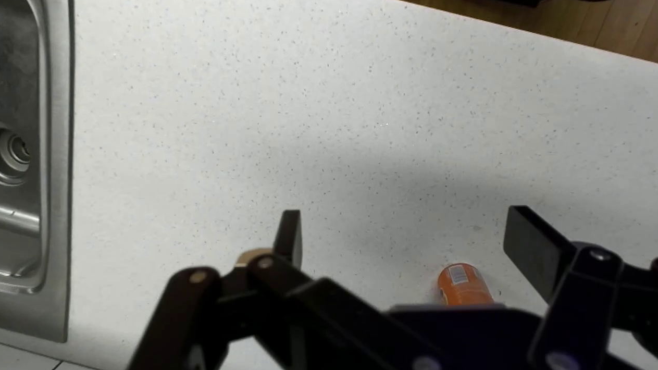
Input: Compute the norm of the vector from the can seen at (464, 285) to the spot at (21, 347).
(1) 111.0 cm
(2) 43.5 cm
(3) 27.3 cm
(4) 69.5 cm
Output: (4)
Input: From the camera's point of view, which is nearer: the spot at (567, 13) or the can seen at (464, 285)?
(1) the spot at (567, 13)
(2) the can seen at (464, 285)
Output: (2)
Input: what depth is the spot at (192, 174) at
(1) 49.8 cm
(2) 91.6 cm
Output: (1)
